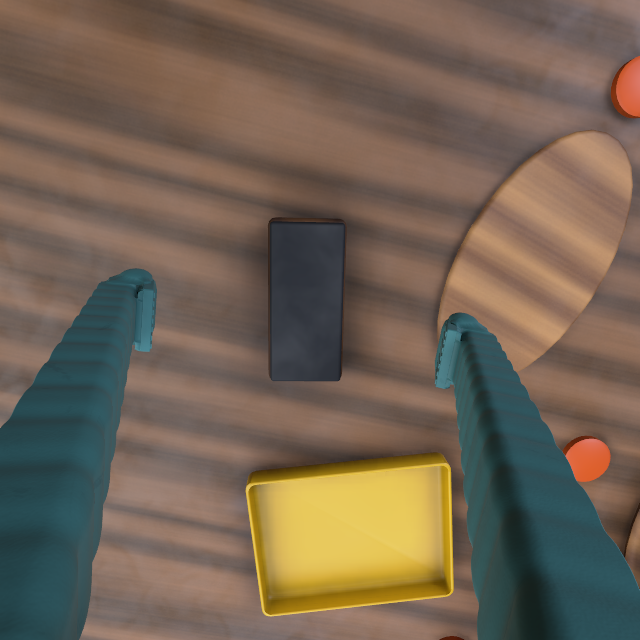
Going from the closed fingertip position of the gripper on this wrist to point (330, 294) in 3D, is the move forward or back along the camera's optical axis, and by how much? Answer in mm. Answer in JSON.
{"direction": "forward", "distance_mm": 30}

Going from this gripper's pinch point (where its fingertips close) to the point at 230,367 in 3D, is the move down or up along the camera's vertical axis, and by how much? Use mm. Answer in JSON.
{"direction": "down", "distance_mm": 38}

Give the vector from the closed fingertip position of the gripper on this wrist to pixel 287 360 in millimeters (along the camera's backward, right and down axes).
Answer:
(-40, -12, 28)

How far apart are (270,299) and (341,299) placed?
0.054m

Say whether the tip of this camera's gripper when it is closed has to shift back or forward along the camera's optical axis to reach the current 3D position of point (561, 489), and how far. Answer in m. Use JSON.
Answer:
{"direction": "back", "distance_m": 0.198}

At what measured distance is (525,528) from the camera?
89mm

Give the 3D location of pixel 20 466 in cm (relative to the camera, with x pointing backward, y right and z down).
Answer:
(-8.6, -5.8, 2.9)

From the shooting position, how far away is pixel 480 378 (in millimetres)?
186

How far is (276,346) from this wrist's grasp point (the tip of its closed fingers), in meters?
0.045

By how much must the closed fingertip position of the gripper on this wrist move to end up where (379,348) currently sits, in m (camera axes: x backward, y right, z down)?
(-0.077, 0.065, 0.022)

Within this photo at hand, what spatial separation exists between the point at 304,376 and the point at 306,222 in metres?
0.119

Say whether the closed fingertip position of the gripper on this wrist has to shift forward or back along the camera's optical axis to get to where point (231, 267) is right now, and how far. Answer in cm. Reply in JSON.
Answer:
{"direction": "forward", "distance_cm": 5.6}

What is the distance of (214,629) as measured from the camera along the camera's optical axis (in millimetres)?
433

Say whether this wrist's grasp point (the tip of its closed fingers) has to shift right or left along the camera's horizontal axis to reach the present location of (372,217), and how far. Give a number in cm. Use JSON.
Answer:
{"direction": "right", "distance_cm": 5.6}

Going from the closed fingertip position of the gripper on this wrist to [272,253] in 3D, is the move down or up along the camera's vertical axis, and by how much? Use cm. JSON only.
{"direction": "up", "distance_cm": 5.2}

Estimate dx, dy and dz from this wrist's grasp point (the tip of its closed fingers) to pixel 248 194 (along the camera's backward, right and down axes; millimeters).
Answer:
(-44, -43, -103)

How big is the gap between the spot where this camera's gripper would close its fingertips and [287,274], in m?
0.046

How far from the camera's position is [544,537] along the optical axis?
0.086 m

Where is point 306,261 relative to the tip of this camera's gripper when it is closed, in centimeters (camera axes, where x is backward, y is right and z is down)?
(-2.4, 0.4, -4.7)
